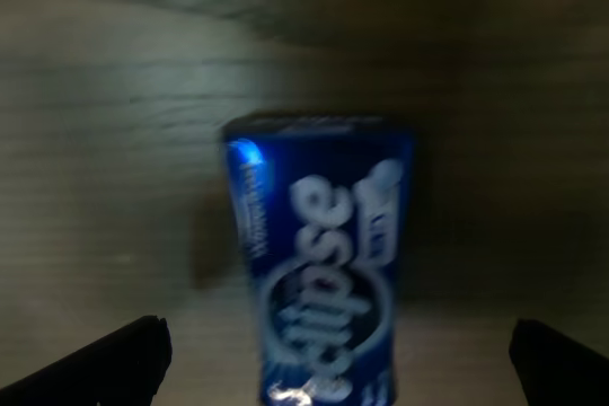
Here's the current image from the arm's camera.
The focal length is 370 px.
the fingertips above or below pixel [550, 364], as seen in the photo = Above.
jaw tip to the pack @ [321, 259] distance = 28 mm.
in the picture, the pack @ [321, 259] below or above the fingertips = Above.
